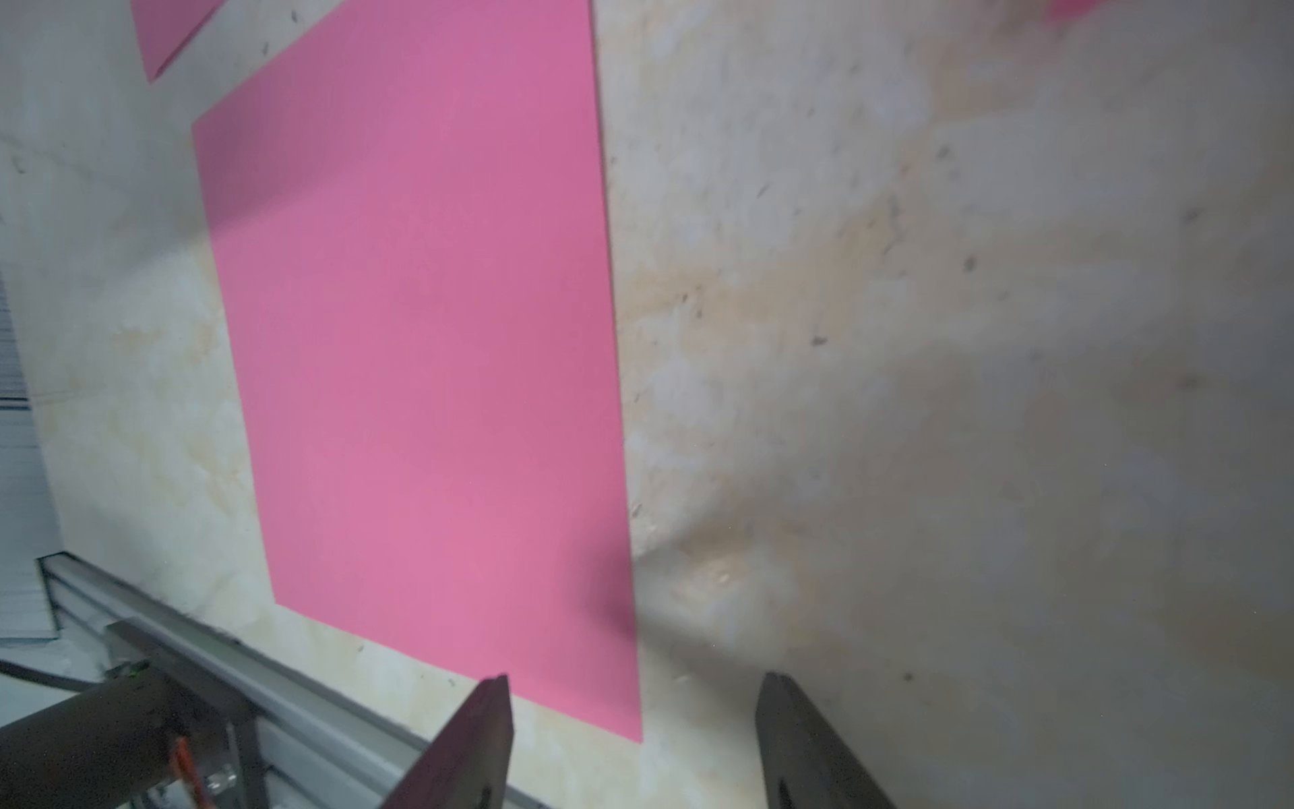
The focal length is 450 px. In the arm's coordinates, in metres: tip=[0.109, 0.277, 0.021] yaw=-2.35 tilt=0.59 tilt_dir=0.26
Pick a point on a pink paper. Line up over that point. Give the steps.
Pink paper: pixel (402, 158)
Where the gripper would land: (663, 654)
Error right in the image: about -0.079 m
Error up in the image: about 0.110 m
Image right, in the arm's axes = (cos(yaw), sin(yaw)) = (cos(-2.35), sin(-2.35)) = (-0.703, -0.711)
Image up, in the arm's axes = (-sin(yaw), cos(yaw)) = (0.711, -0.703)
Move = error right * image right + error up * image up = -0.079 * (-0.703, -0.711) + 0.110 * (0.711, -0.703) = (0.134, -0.021) m
Goal = tip + move = (0.109, 0.277) + (0.134, -0.021) = (0.243, 0.256) m
Length of the move = sqrt(0.134^2 + (-0.021)^2) = 0.136 m
Lined up before the move (within 0.02 m)? 0.136 >= 0.02, so no
